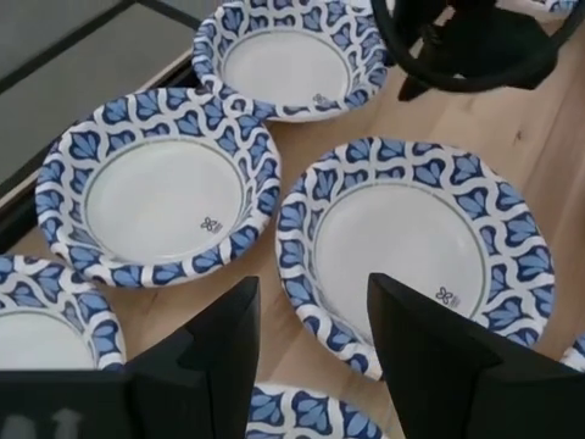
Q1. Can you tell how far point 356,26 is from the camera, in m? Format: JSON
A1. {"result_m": 0.41}

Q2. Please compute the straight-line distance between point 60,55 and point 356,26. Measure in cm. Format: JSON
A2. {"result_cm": 171}

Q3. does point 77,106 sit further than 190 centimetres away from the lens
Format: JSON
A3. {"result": false}

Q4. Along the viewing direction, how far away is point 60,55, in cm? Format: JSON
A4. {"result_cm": 165}

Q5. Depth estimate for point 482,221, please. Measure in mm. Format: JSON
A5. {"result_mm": 309}

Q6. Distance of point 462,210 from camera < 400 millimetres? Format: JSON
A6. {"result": true}

